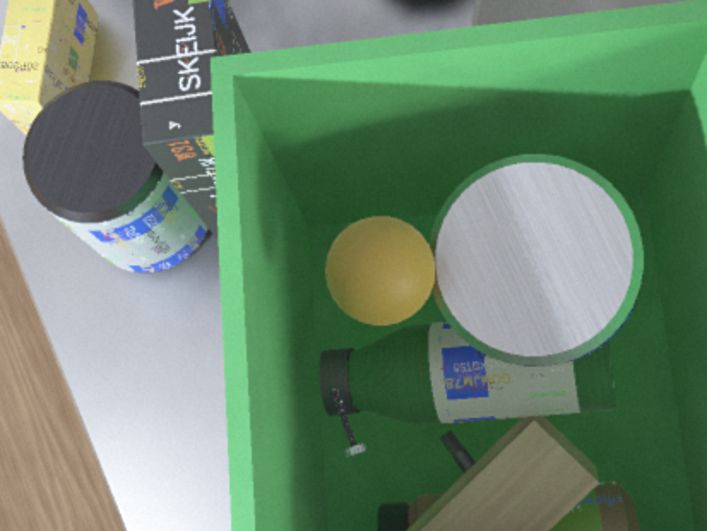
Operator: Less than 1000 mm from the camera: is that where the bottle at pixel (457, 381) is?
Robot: Yes
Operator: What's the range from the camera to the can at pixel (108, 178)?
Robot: 581 mm
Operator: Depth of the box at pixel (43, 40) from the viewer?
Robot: 647 mm
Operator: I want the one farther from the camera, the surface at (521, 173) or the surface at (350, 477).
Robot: The surface at (350, 477)
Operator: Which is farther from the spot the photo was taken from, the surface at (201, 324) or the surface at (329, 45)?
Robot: The surface at (201, 324)
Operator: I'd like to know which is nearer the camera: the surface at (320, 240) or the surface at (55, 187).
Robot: The surface at (55, 187)
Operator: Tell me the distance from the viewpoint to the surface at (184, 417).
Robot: 661 mm
